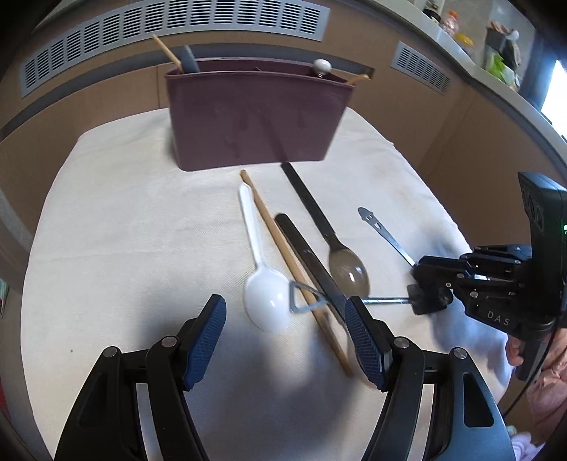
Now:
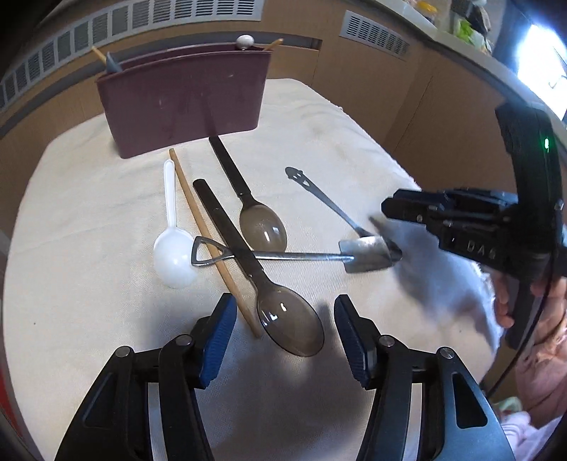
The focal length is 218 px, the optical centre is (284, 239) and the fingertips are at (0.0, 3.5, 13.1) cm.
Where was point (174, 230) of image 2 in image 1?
[267, 270]
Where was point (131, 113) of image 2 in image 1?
[203, 123]
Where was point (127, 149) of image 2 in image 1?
[189, 162]
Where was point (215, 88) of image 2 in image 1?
[293, 112]
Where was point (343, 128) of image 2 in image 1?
[402, 170]
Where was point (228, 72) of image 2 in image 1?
[310, 99]
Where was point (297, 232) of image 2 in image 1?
[376, 277]
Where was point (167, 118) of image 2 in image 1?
[236, 134]
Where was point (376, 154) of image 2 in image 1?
[431, 200]
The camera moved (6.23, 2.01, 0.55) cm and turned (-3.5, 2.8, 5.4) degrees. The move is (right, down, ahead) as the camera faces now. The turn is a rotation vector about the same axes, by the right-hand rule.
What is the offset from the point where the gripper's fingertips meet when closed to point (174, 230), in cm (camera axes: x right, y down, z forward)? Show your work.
Match in image 1: (267, 270)
Lens distortion: too large to triangulate
Estimated depth ≈ 14.8 cm
Right of the camera ≈ -8.2 cm
Down from the camera ≈ -0.7 cm
From the fingertips = (right, down, depth) - fingertips = (-8.2, -0.7, 14.8) - (0.0, 3.5, 13.1) = (-8.2, -4.2, 1.7) cm
Is that point where the fingertips would close? no
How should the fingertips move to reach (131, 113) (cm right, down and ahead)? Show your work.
Match in image 1: (203, 123)
Lens distortion: too large to triangulate
Estimated depth ≈ 14.9 cm
Right of the camera ≈ -15.1 cm
Down from the camera ≈ -12.6 cm
From the fingertips = (right, down, depth) - fingertips = (-15.1, -12.6, 14.9) - (0.0, 3.5, 13.1) = (-15.1, -16.1, 1.8) cm
Is that point where the fingertips would close? no
